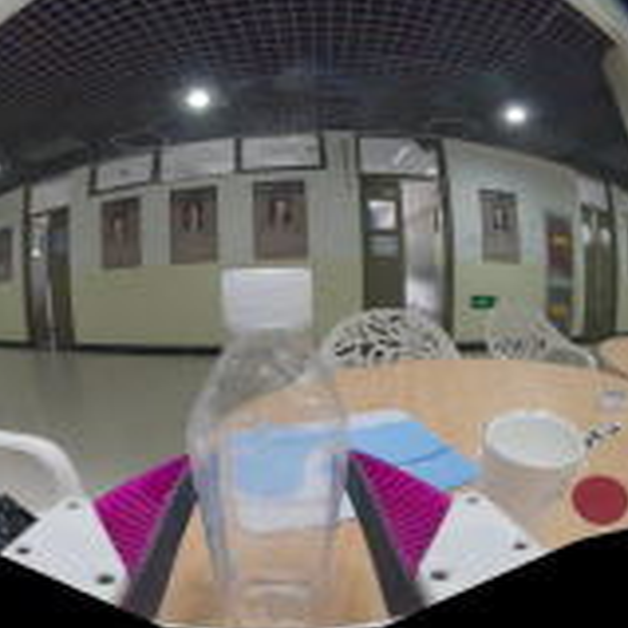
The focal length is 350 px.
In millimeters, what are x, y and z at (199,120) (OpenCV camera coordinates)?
(-1085, -1963, 2937)

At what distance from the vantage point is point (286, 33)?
1.655m

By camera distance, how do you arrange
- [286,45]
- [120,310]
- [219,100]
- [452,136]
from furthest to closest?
[120,310] → [452,136] → [219,100] → [286,45]

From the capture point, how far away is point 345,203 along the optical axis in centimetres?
377.5

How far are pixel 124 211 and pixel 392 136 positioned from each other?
11.225ft

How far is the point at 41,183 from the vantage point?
3.573 metres

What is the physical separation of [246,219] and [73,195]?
2554 millimetres

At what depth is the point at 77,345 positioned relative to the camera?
157.88 inches

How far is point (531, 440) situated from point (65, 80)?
9.706 feet

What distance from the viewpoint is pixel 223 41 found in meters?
1.666

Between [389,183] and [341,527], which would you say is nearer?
[341,527]

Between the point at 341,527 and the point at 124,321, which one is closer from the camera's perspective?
the point at 341,527

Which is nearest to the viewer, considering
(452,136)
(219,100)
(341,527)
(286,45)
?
(341,527)

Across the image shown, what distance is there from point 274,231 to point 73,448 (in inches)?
117.44

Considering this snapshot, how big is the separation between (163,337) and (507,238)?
4.537 metres

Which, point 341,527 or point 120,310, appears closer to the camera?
point 341,527

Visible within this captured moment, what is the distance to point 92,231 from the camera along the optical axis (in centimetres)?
376.6

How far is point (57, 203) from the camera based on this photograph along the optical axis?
3674mm

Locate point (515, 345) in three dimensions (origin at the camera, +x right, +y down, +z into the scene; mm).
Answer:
(1058, 151, 1572)

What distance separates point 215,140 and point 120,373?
113.48 inches

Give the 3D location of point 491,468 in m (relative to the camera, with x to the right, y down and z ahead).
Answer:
(0.126, 0.103, 0.197)

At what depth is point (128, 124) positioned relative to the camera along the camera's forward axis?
266.3cm

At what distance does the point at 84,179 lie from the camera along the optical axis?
364.0 centimetres
